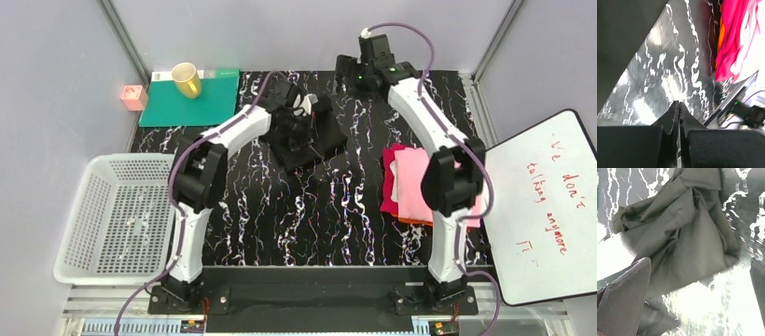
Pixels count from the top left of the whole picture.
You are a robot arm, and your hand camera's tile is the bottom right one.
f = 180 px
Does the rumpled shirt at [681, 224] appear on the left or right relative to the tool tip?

left

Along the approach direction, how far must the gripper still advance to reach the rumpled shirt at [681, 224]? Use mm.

95

